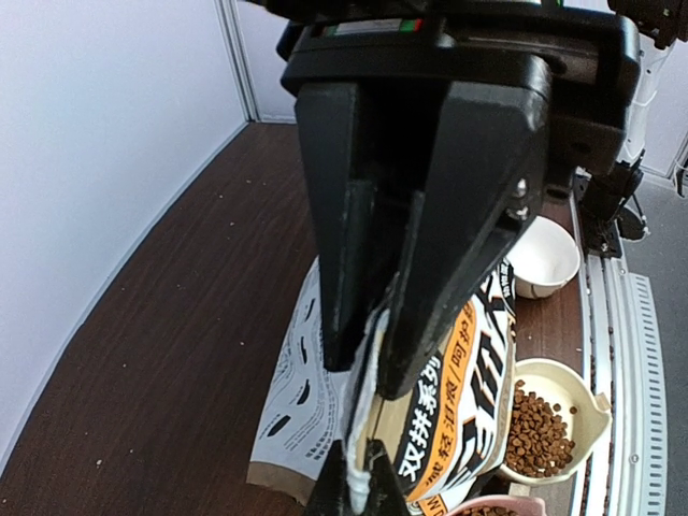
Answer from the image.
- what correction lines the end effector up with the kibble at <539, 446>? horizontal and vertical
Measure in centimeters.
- That's 17.5 centimeters right and 18.5 centimeters down.
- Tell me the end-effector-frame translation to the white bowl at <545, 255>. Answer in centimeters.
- It's 25.5 centimeters right, 7.8 centimeters down and 35.1 centimeters forward.
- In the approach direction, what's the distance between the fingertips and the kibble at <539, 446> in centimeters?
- 13.0 centimeters ahead.
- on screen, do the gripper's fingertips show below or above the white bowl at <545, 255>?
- The gripper's fingertips appear below the white bowl at <545, 255> in the picture.
